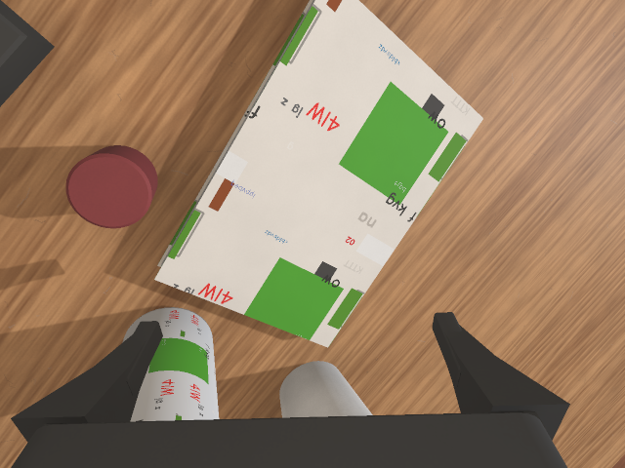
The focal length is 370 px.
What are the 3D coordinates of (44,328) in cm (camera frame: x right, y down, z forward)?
(-15.4, 5.4, 21.0)

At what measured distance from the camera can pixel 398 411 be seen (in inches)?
12.74

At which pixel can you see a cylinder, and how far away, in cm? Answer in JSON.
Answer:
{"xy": [112, 186], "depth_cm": 16.5}

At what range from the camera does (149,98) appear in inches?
7.38

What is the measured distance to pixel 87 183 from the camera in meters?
0.16

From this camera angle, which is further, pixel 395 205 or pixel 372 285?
pixel 372 285

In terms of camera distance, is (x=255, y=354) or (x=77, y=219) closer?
(x=77, y=219)

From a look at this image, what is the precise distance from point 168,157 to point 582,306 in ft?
1.26

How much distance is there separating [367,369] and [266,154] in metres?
0.20

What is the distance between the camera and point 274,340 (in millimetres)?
260

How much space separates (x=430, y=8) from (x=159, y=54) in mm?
154

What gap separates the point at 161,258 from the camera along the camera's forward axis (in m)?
0.22

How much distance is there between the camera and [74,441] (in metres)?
0.09

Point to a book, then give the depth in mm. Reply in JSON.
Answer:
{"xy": [320, 175], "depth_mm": 208}

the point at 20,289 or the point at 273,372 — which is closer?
the point at 20,289

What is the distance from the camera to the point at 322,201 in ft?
0.70

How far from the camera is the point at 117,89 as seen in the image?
18.2cm

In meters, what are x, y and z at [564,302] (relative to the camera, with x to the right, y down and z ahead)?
(0.235, 0.064, 0.340)

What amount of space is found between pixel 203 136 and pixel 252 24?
0.208 ft
